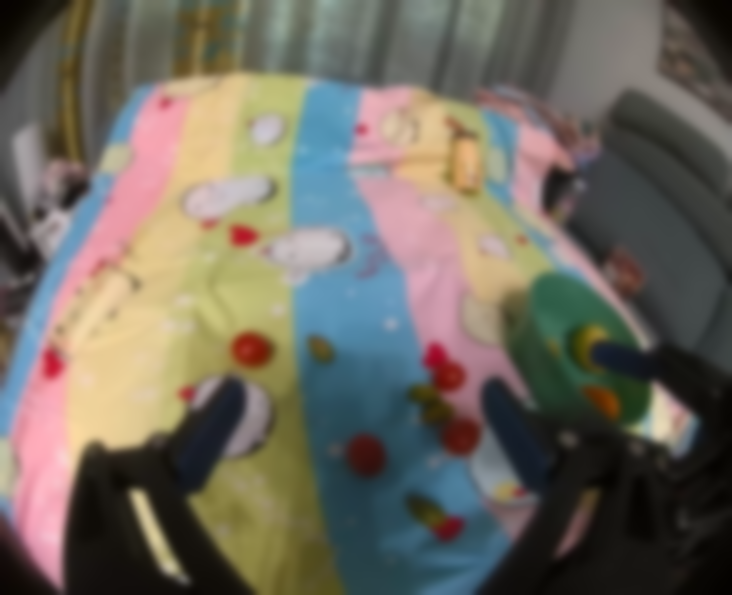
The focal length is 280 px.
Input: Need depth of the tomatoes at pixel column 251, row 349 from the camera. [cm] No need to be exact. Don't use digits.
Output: twenty-one centimetres
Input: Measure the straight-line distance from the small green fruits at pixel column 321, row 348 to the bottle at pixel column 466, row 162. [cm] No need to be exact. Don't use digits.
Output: fifty-two centimetres
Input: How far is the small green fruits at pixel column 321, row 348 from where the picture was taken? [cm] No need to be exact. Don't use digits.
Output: twenty-four centimetres
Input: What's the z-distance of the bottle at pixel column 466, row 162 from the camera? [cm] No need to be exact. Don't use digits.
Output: fifty-four centimetres
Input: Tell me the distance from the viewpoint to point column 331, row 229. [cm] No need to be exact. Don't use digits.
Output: thirty-six centimetres
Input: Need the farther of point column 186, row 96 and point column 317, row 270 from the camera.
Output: point column 186, row 96
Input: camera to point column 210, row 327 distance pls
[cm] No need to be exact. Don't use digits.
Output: twenty-two centimetres
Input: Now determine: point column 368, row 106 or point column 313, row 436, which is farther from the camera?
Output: point column 368, row 106
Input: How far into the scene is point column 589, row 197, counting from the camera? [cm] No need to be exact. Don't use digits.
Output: sixty centimetres
